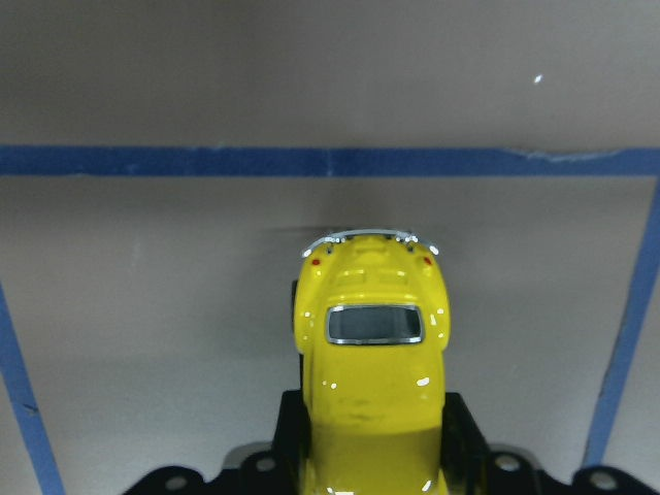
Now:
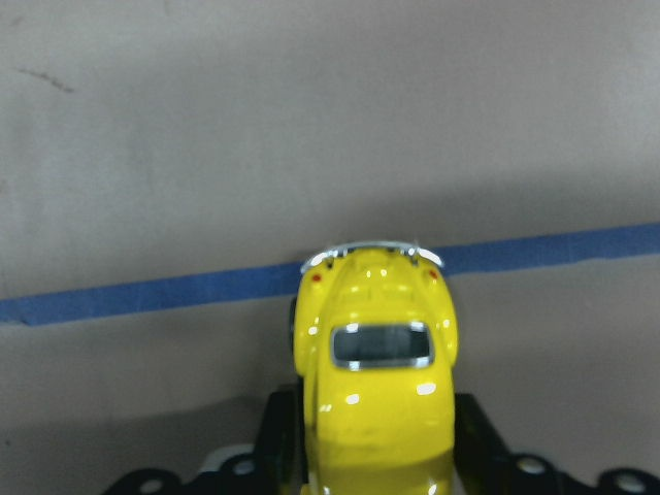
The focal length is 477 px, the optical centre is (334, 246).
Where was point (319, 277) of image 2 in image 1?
moved
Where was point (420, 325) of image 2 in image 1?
moved
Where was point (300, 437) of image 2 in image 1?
moved
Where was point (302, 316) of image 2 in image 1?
moved
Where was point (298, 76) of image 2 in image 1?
out of view
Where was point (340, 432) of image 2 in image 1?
moved
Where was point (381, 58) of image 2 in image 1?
out of view
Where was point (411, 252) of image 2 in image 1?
moved
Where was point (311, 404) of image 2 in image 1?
moved
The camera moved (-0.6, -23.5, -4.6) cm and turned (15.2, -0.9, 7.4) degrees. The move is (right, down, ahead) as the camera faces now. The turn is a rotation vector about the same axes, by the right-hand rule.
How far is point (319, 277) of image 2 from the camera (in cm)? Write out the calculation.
Match in image 1: it moved, so can't triangulate
Depth ~ 14.5 cm
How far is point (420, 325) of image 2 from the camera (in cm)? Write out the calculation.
Match in image 1: it moved, so can't triangulate
Depth ~ 13.6 cm
